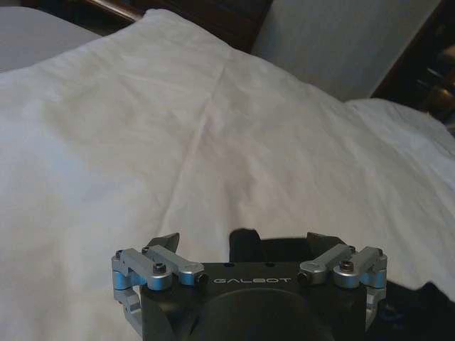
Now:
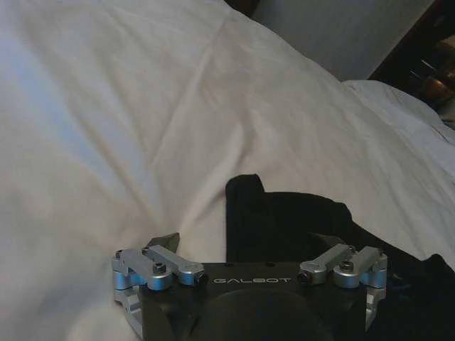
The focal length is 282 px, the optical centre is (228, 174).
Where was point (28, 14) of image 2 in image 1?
[61, 104]
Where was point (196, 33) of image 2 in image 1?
[198, 87]
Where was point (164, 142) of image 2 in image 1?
[172, 206]
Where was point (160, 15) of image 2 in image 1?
[166, 75]
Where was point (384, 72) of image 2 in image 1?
[390, 84]
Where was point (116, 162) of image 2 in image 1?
[135, 230]
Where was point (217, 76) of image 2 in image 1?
[217, 129]
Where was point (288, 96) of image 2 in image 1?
[285, 134]
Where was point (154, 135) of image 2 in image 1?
[164, 201]
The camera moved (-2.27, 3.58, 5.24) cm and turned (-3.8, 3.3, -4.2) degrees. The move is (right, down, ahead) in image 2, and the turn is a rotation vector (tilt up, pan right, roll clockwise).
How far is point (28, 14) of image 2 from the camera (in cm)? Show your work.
In image 1: (61, 104)
Lens distortion: small
Corrected for the turn = (61, 104) rotated by (3.8, -3.3, 4.2) degrees = (41, 67)
Disparity in y = 67 - 14 = 53 px
Pixels from centre = 67 - 174 = -107 px
Depth = (focal length · move down - pixels from centre · move ahead) / disparity = (282 · 3.58 - (-107) · 5.24) / 53 = (1009.56 - (-560.68)) / 53 = 1570.24 / 53 = 29.6 cm
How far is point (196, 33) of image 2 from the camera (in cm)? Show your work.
In image 1: (198, 87)
Lens distortion: small
Corrected for the turn = (198, 87) rotated by (3.8, -3.3, 4.2) degrees = (188, 63)
Disparity in y = 63 - 33 = 30 px
Pixels from centre = 63 - 174 = -111 px
Depth = (focal length · move down - pixels from centre · move ahead) / disparity = (282 · 3.58 - (-111) · 5.24) / 30 = (1009.56 - (-581.64)) / 30 = 1591.2 / 30 = 53.0 cm
